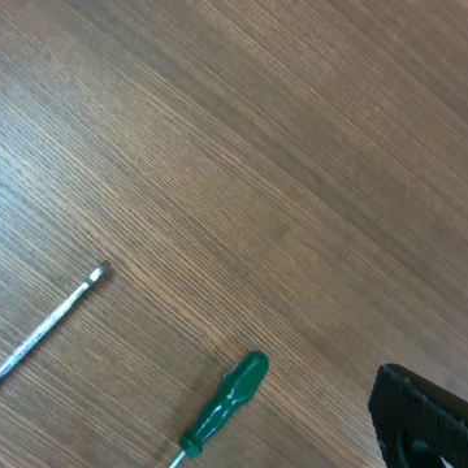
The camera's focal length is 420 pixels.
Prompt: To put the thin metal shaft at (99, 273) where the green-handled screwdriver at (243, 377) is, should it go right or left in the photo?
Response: right

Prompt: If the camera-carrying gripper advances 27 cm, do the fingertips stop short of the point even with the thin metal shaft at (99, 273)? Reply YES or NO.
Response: NO

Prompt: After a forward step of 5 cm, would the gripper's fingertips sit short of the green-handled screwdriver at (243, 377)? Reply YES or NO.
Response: YES

